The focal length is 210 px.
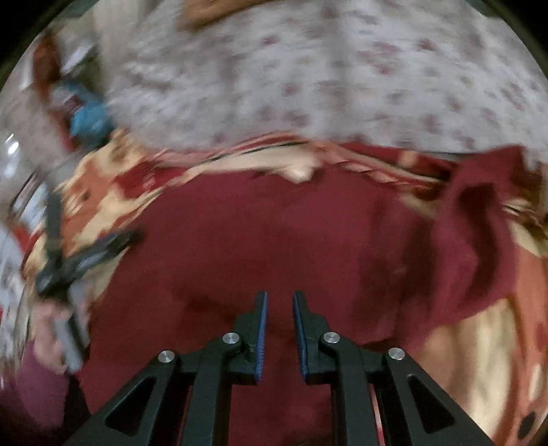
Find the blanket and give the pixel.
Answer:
(480,340)

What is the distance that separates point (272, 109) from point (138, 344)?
0.36 meters

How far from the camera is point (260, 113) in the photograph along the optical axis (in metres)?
0.30

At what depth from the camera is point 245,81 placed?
284 millimetres

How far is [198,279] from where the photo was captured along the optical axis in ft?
0.62

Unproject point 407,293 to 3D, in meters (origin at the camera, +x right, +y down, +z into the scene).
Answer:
(0.099, 0.037, 0.133)

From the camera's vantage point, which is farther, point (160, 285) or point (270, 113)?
point (270, 113)

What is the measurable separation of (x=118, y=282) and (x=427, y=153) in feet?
1.46

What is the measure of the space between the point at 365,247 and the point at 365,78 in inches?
9.48

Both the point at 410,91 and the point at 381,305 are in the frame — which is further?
the point at 410,91

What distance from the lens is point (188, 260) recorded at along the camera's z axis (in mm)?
206

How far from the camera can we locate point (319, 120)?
0.27 meters

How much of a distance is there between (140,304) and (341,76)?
0.39m

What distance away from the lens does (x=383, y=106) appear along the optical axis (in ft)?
0.71

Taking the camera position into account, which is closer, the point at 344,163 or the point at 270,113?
the point at 344,163

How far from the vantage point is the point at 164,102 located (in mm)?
388

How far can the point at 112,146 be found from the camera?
0.44 m

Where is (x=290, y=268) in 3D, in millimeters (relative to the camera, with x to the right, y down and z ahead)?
(13, 22, 180)
